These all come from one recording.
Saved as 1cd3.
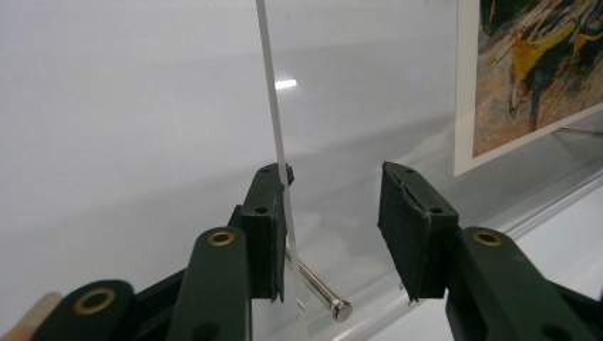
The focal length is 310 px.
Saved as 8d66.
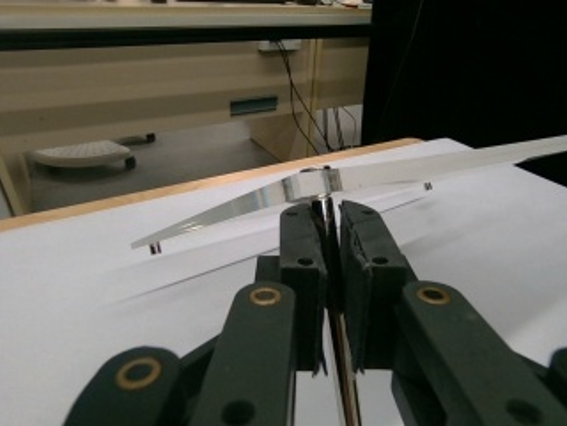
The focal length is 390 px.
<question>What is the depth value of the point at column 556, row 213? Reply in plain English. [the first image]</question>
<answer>About 22.4 cm from the camera.</answer>
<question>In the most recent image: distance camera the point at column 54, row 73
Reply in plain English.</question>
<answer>Around 113.9 cm.</answer>
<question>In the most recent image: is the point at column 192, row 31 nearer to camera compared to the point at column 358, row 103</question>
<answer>yes</answer>
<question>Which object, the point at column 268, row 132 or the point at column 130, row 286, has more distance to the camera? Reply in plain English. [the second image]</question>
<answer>It would be the point at column 268, row 132.</answer>
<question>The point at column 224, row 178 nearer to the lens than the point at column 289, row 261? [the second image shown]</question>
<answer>no</answer>
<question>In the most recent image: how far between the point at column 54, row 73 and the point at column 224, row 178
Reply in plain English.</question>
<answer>My estimate is 93.3 cm.</answer>
